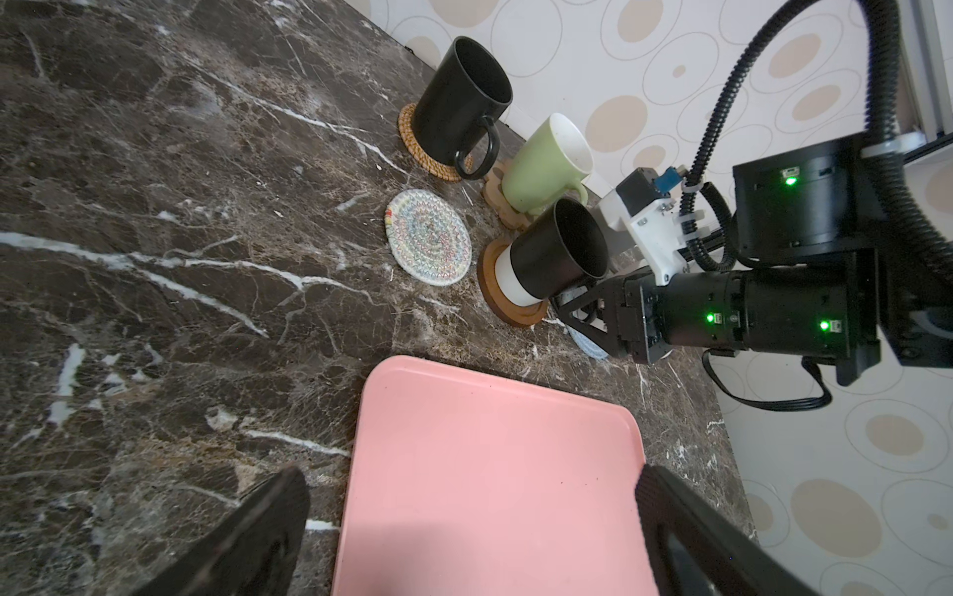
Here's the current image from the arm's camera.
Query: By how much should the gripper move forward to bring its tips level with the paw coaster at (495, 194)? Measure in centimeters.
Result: Approximately 41 centimeters
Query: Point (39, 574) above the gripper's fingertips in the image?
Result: No
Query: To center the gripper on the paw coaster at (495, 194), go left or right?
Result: Right
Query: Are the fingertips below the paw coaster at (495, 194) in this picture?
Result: Yes
